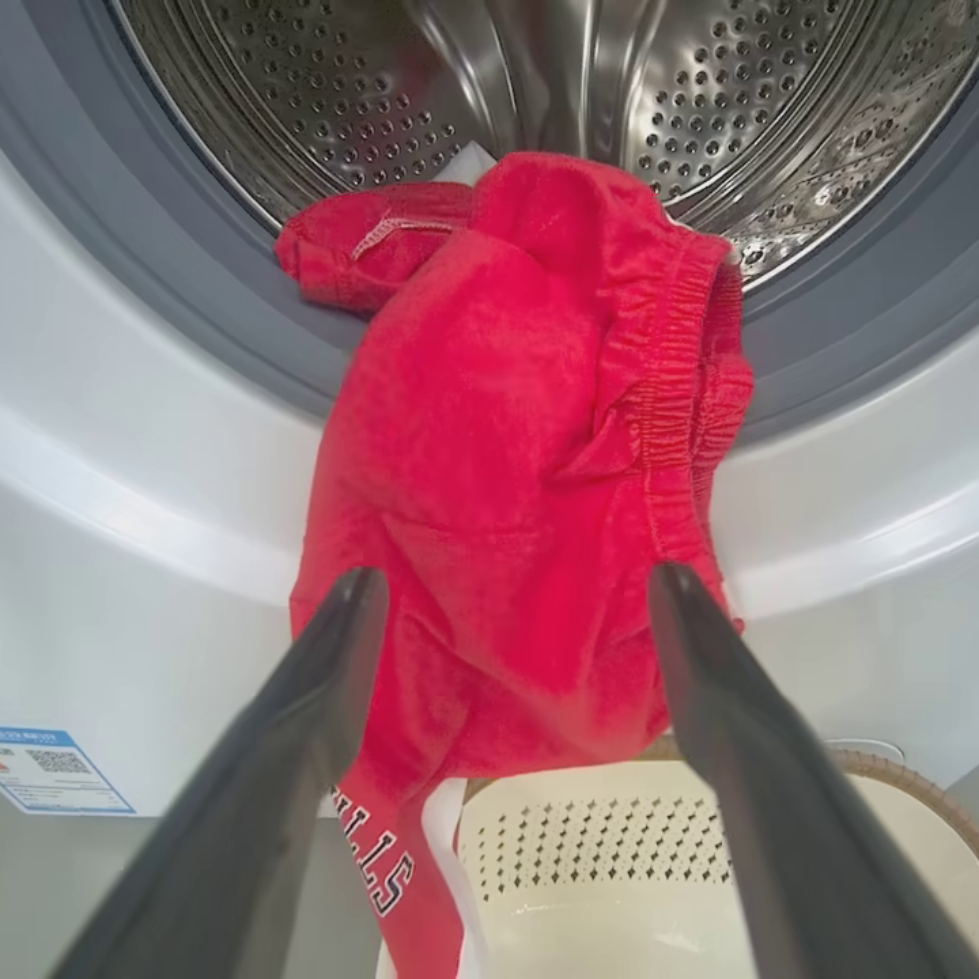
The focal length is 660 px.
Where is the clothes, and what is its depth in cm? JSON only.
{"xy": [517, 450], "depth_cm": 19.8}
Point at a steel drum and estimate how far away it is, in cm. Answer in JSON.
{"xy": [596, 80], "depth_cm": 46.4}
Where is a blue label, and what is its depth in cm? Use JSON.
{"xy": [34, 763], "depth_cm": 38.2}
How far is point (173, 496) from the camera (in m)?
0.254
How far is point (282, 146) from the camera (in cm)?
48.3
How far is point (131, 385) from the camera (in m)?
0.223
